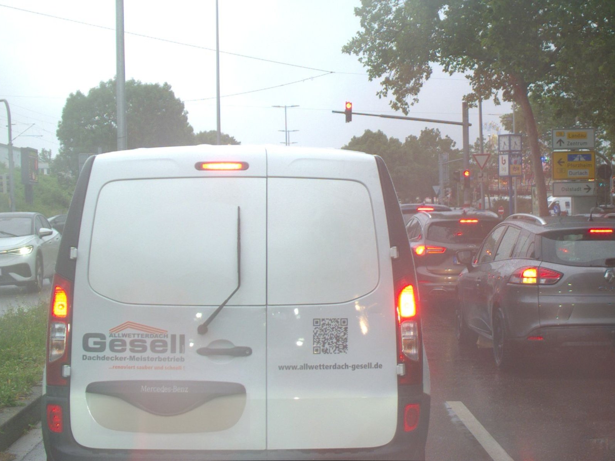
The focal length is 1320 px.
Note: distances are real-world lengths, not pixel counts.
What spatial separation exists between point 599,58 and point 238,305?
94.9ft

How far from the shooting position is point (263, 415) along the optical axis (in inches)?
220

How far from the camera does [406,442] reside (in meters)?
5.64

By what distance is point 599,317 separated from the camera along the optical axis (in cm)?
1147

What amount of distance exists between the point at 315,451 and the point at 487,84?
48.6 metres

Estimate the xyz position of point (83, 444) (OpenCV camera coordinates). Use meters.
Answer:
(-0.95, 0.91, 5.61)

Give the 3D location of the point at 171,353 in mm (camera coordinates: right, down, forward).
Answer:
(-580, 521, 5607)

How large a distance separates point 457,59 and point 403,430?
1624 inches

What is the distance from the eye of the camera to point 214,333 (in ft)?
18.2

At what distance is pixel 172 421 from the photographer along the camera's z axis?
560 cm

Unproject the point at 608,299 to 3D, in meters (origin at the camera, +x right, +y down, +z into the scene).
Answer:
(2.62, 0.60, 11.45)

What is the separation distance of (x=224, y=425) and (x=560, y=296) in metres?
6.49

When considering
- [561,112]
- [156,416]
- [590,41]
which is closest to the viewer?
[156,416]

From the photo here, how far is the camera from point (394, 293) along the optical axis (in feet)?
18.4

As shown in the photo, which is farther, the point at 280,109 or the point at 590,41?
the point at 590,41

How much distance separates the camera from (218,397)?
18.2 feet

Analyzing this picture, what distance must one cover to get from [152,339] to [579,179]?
3931 cm

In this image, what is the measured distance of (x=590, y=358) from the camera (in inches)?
453

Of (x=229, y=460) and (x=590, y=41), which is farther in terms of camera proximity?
(x=590, y=41)

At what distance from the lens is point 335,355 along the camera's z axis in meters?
5.60

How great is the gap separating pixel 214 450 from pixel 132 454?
351mm

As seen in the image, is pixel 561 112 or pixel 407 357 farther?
pixel 561 112

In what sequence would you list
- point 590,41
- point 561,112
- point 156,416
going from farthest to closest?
1. point 561,112
2. point 590,41
3. point 156,416
